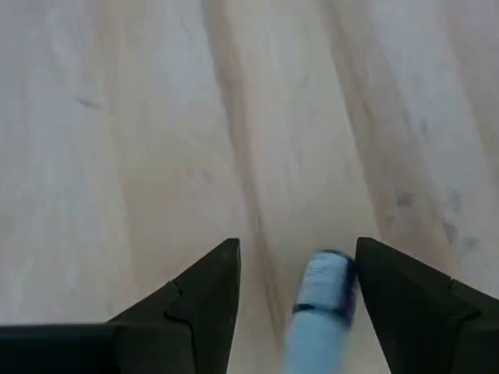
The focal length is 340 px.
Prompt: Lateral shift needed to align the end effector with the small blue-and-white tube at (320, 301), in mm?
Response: right by 7 millimeters

